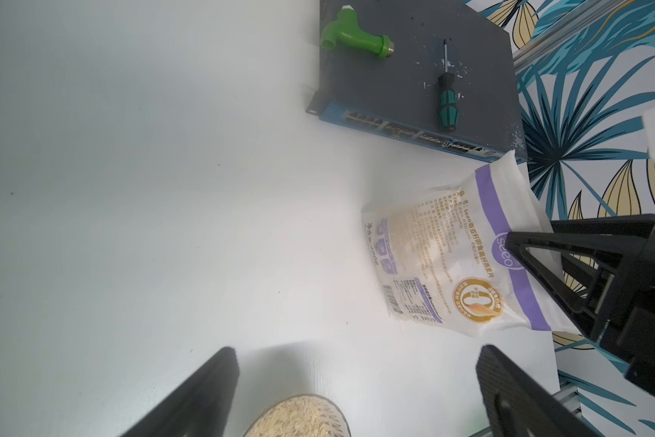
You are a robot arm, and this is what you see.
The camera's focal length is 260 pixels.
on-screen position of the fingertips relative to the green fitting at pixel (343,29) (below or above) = below
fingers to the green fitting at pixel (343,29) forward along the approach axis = 13 in
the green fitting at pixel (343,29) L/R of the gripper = left
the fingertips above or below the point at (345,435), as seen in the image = above
